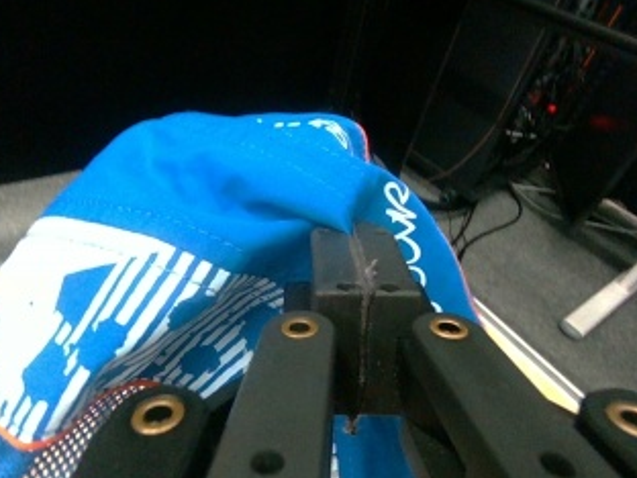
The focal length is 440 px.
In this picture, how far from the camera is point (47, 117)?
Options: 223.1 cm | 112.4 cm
112.4 cm

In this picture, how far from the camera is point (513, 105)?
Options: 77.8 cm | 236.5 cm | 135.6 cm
135.6 cm

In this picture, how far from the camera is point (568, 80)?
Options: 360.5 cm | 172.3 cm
172.3 cm

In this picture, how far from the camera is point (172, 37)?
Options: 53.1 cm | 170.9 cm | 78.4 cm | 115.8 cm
115.8 cm

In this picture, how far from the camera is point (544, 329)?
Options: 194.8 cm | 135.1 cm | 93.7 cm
135.1 cm

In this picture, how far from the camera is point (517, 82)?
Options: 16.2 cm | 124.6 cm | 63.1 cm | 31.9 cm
124.6 cm

